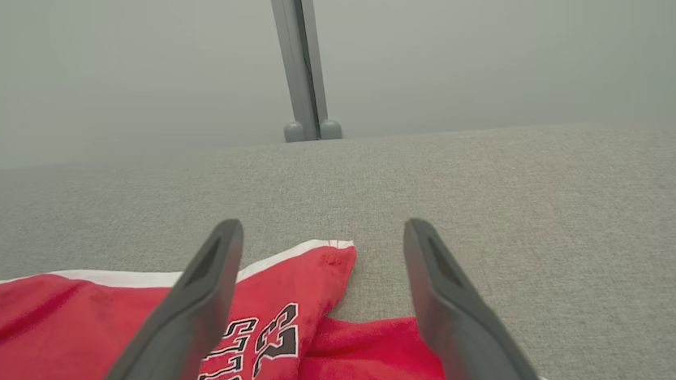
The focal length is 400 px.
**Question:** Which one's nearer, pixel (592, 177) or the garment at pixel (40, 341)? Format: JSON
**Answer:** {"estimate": "garment at pixel (40, 341)"}

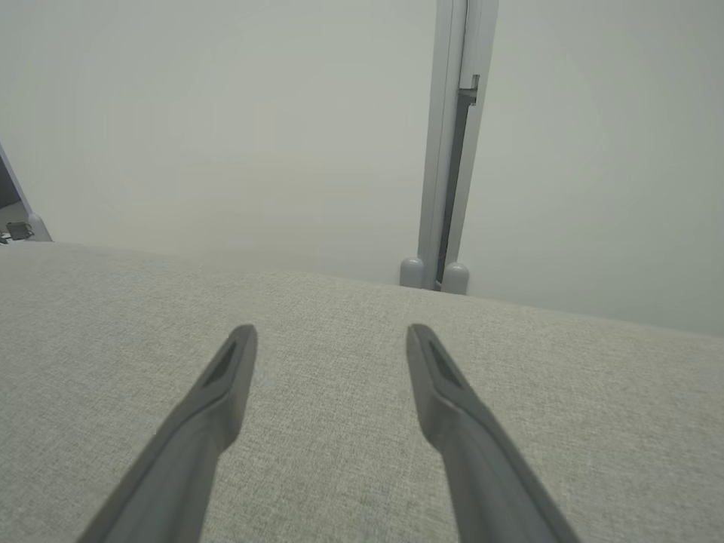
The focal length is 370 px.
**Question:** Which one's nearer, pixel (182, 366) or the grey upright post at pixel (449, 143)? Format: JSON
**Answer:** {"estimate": "pixel (182, 366)"}

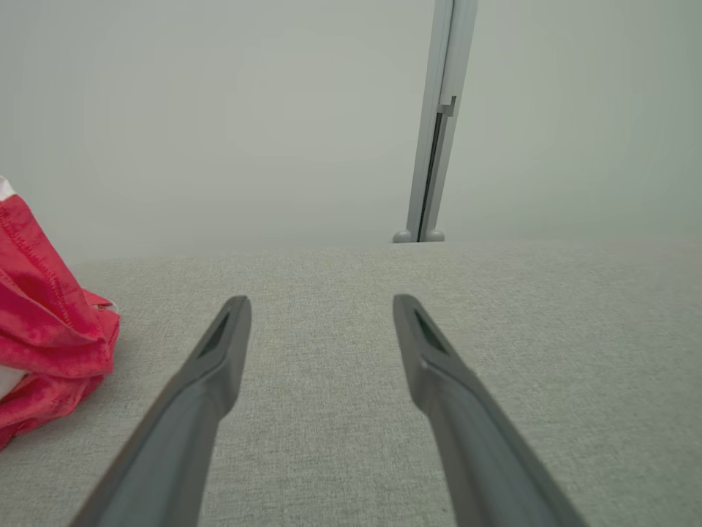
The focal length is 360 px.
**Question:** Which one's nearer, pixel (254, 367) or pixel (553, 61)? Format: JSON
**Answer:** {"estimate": "pixel (254, 367)"}

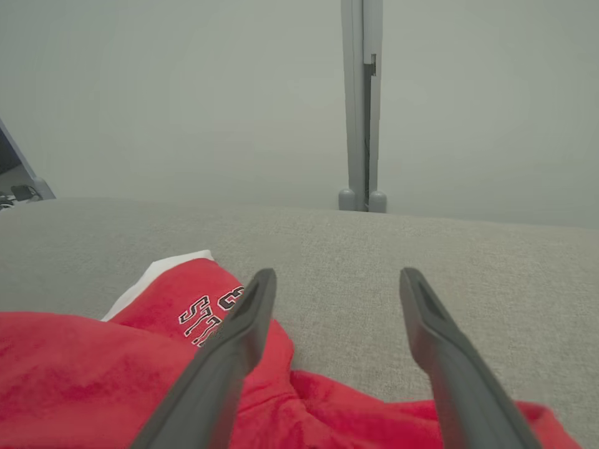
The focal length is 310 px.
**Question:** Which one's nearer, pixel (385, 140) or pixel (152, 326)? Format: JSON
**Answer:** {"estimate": "pixel (152, 326)"}

